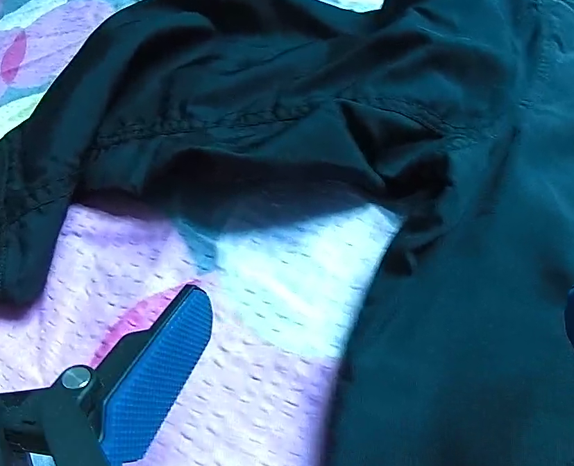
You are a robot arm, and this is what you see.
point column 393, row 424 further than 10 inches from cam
No
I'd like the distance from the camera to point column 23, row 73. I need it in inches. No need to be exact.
Depth: 11 inches.
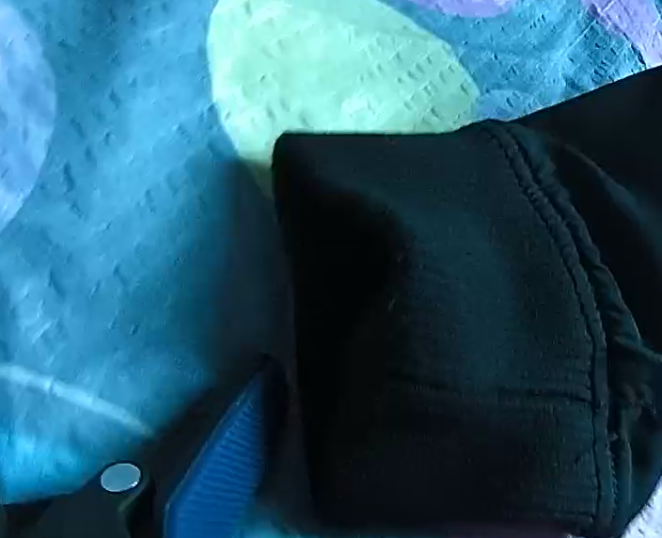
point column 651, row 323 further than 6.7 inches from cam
No
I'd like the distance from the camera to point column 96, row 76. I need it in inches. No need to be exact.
Depth: 5 inches.
